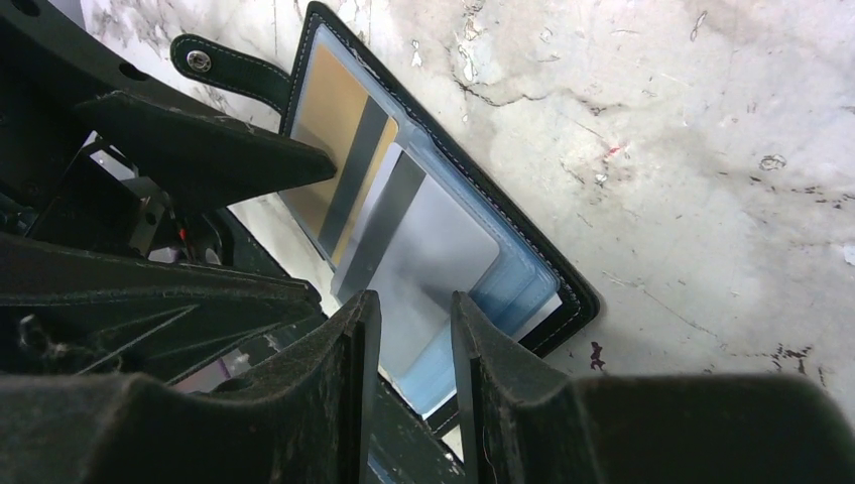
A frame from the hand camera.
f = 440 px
Operator: the gold credit card less than 5 inches from the end effector fingertips
Robot: Yes
